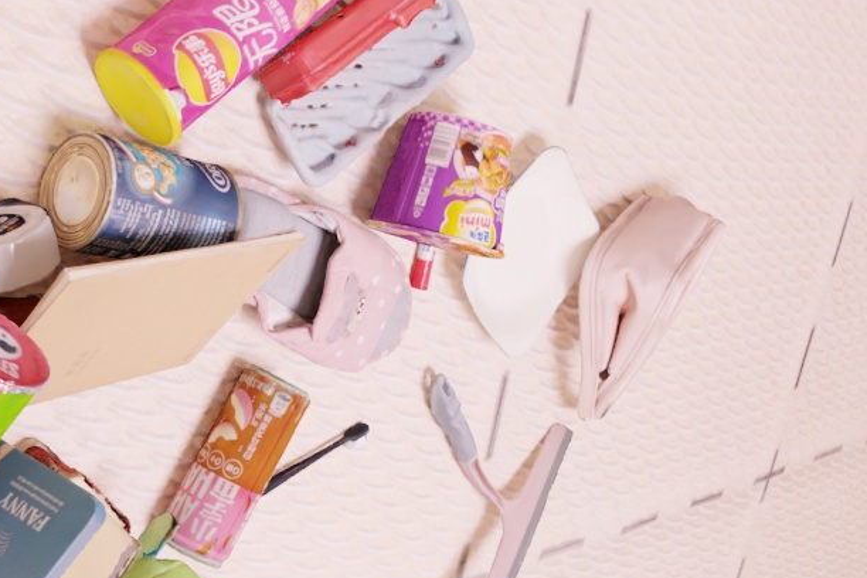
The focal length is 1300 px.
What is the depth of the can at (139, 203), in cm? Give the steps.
Opposite edges: (40, 181), (239, 230)
True size ≈ 13.0 cm
Apparent size = √((239 - 40)² + (230 - 181)²) = 205 px
Depth = focal length × true size / apparent size = 1300 × 13.0 / 205 = 82.4 cm
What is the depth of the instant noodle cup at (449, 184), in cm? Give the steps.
Opposite edges: (372, 208), (501, 235)
True size ≈ 10.4 cm
Apparent size = √((501 - 372)² + (235 - 208)²) = 132 px
Depth = focal length × true size / apparent size = 1300 × 10.4 / 132 = 102.4 cm
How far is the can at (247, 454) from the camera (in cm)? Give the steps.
Opposite edges: (279, 377), (186, 554)
True size ≈ 15.0 cm
Apparent size = √((279 - 186)² + (554 - 377)²) = 200 px
Depth = focal length × true size / apparent size = 1300 × 15.0 / 200 = 97.5 cm
